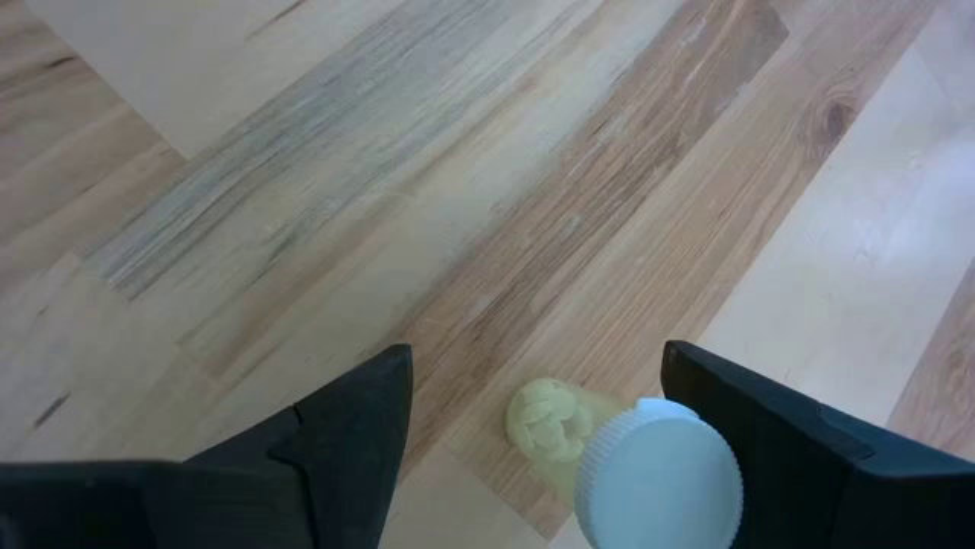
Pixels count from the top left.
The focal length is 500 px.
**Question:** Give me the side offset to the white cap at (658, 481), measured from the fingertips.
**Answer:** right: 1.4cm

